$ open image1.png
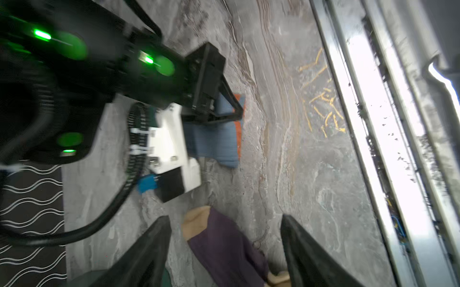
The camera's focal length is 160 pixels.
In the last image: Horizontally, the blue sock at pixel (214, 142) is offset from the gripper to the left.
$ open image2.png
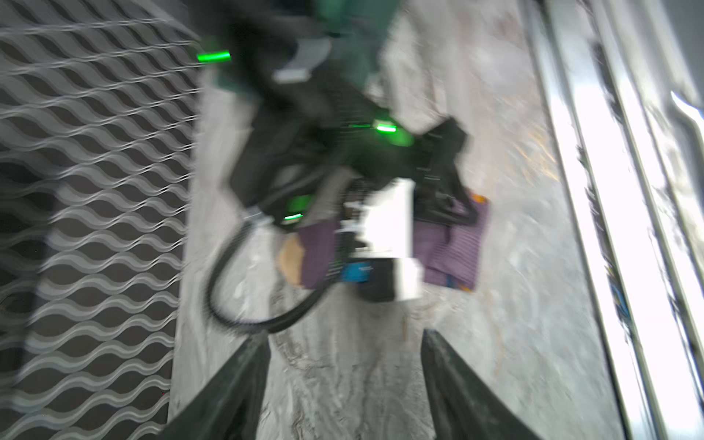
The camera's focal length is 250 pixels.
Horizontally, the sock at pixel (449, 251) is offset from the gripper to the right.
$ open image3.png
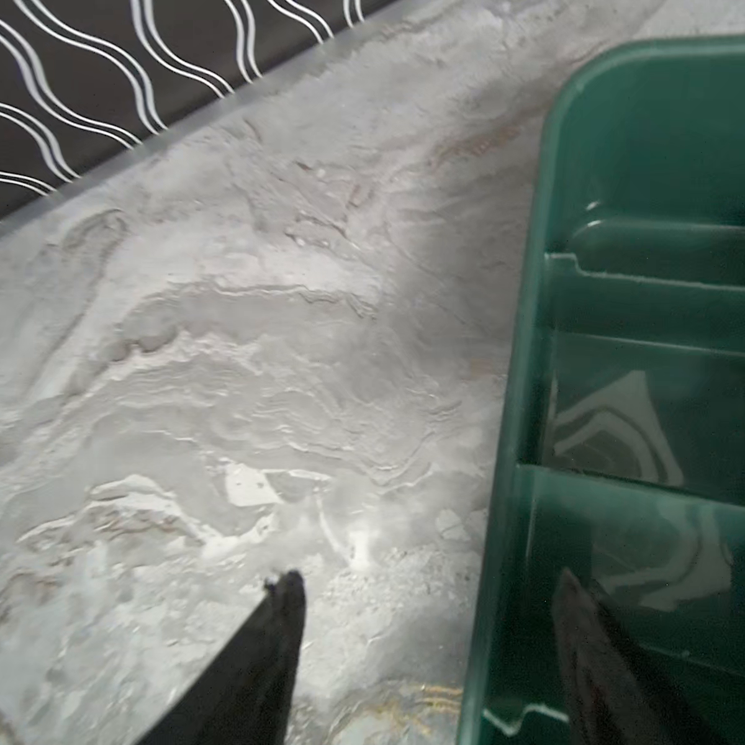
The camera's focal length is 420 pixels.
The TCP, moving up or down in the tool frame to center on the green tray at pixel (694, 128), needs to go 3.6 inches up.
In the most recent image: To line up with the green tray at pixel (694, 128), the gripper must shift right.
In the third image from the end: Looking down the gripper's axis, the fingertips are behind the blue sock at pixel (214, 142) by 6.4 inches.
